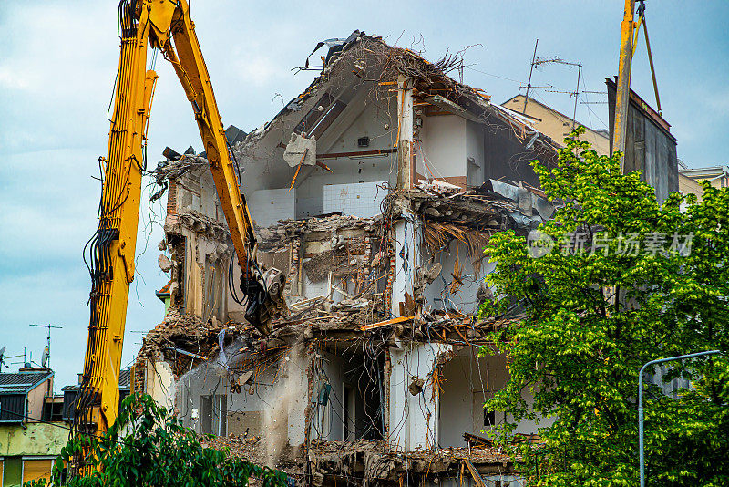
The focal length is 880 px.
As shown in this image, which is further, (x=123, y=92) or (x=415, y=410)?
(x=415, y=410)

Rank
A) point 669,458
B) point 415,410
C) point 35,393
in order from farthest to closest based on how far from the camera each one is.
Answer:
point 35,393, point 415,410, point 669,458

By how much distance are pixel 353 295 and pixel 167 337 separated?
5.91 metres

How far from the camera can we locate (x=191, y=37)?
16531 millimetres

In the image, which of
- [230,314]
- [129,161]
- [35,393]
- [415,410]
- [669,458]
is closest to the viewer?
[129,161]

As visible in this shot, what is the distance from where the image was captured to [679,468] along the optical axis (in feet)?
53.3

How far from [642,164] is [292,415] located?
12.5m

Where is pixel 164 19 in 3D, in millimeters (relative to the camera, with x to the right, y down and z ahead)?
(-3421, -3827, 15039)

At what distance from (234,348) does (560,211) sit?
1220 cm

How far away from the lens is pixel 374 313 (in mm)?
26141

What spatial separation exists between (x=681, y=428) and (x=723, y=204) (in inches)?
173

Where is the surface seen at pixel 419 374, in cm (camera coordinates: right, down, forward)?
(159, 376, 2528)

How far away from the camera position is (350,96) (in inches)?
1219

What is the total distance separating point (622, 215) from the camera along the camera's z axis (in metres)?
17.6

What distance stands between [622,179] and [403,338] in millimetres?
9478

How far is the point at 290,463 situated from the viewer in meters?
24.7

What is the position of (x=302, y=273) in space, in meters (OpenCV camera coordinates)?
(-2.06, 0.99, 29.48)

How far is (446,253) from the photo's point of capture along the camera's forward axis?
29141 millimetres

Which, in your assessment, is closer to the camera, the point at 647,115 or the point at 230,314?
the point at 647,115

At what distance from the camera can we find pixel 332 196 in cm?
3072

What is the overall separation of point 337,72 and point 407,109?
2.98m

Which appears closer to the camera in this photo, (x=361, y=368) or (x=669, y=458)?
(x=669, y=458)

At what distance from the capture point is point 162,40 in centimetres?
1495
